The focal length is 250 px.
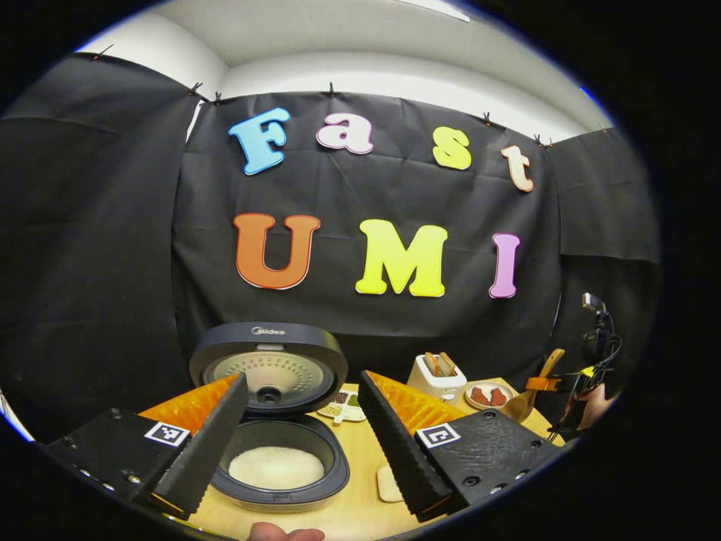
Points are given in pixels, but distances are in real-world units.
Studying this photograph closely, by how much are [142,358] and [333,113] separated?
4.296ft

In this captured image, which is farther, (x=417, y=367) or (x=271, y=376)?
(x=417, y=367)

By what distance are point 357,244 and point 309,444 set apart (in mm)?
693

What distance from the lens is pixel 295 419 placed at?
348 millimetres

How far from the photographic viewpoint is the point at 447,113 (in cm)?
83.4

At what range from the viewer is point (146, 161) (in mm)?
491

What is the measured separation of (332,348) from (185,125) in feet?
3.495

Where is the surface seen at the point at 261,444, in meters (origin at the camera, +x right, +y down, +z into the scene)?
(-0.170, 0.393, 0.324)

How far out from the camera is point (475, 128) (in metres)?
0.859

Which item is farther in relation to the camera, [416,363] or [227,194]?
[227,194]

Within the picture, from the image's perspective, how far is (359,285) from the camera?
83.5cm

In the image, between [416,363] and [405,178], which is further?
[405,178]

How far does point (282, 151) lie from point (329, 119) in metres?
0.245

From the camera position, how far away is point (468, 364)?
850 millimetres

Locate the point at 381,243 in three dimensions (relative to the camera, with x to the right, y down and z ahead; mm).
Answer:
(75, -106, 843)

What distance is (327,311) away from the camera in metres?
0.819

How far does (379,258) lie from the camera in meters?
0.843

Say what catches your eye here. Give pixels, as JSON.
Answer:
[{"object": "rice cooker", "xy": [276, 469]}]
